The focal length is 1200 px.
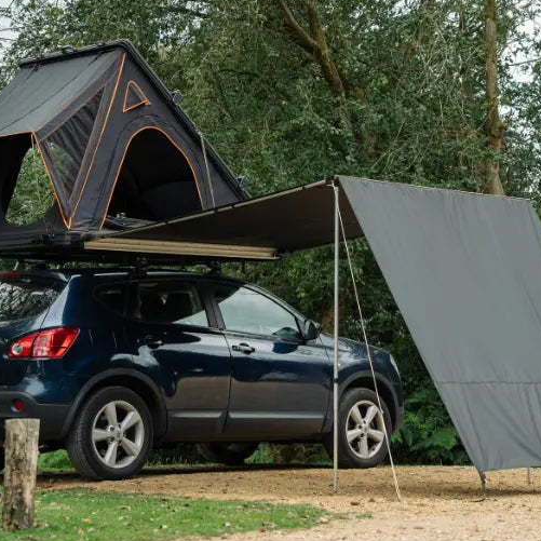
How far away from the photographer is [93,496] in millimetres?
8757

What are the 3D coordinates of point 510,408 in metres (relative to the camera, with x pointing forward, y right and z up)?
(8.98, 1.79, -1.03)

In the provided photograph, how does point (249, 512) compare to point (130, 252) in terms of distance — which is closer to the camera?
point (249, 512)

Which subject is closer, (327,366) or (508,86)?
(327,366)

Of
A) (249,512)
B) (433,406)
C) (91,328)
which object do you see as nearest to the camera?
(249,512)

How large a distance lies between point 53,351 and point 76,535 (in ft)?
8.59

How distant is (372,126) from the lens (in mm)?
15529

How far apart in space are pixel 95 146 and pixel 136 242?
1.06 meters

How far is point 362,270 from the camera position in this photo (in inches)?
620

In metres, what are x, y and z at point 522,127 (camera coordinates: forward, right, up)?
(17.33, 3.66, 2.07)

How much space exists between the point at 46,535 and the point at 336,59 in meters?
10.8

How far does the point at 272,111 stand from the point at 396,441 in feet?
15.8

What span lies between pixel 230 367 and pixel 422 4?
723cm

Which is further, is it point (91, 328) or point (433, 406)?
point (433, 406)

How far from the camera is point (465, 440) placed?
8.54m

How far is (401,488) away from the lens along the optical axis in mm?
10189

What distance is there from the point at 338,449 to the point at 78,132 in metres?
3.85

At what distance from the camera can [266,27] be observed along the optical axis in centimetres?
1652

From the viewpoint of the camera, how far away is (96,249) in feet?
35.6

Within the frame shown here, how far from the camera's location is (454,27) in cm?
1577

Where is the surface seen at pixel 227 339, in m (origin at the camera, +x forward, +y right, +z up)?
(10.53, -0.38, -0.60)

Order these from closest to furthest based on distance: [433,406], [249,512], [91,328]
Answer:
[249,512]
[91,328]
[433,406]

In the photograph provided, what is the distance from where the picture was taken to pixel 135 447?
991 cm
